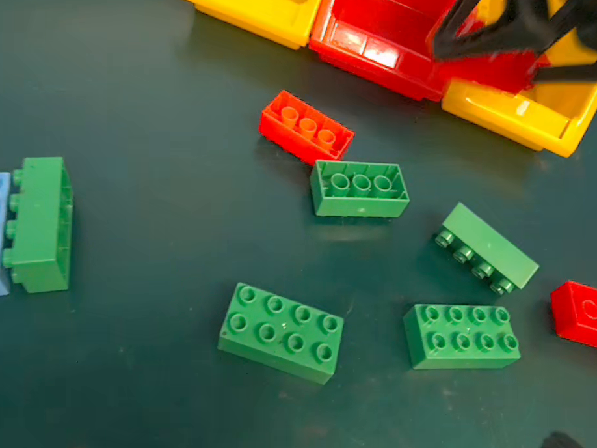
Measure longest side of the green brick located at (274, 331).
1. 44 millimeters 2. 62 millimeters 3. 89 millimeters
2
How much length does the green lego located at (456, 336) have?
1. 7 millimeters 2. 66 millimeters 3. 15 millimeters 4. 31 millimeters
2
